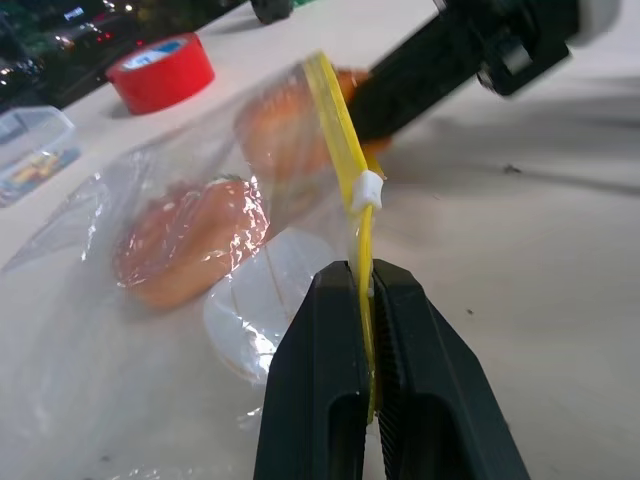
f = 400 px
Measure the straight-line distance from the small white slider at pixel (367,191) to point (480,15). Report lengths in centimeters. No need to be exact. Roughly 10 cm.
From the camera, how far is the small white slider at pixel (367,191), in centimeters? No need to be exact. Roughly 10 cm.
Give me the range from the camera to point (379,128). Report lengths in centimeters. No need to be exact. Roughly 18 cm.
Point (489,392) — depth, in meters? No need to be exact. Roughly 0.06 m.
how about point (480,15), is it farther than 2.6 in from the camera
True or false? True.
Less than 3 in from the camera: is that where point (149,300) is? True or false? False.
